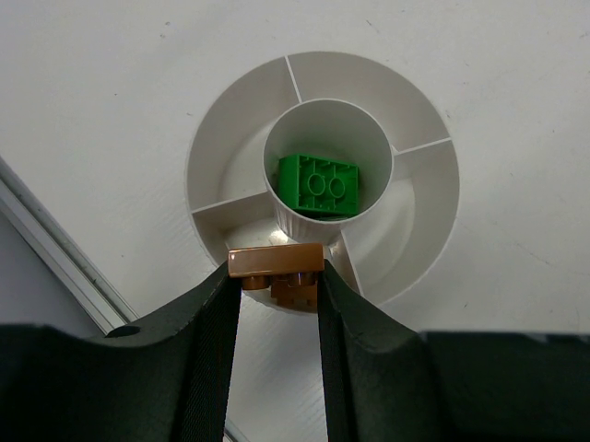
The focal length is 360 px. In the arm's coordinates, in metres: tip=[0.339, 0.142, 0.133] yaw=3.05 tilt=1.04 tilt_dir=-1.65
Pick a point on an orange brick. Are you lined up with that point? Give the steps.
Orange brick: pixel (275, 260)
Where the gripper would land if it went straight down: (279, 266)
Offset right in the image ≈ 0.001 m
Offset up in the image ≈ 0.000 m
Image right, in the arm's axes = (cos(yaw), sin(yaw)) = (cos(3.05), sin(3.05)) = (-0.996, 0.091)
Image up, in the arm's axes = (-sin(yaw), cos(yaw)) = (-0.091, -0.996)
Move = offset right × image right + offset up × image up = 0.001 × (-0.996, 0.091) + 0.000 × (-0.091, -0.996) = (-0.001, 0.000) m
New position = tip + move = (0.339, 0.142) + (-0.001, 0.000) = (0.338, 0.142) m
Length of the move = √((-0.001)² + 0.000²) = 0.001 m
Lined up (within 0.02 m)? 0.001 < 0.02, so yes
